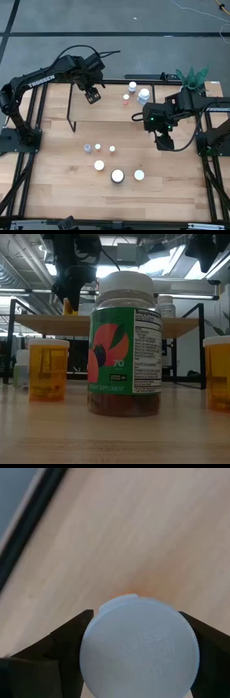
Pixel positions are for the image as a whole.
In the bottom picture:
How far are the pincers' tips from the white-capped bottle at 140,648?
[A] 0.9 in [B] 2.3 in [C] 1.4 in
[C] 1.4 in
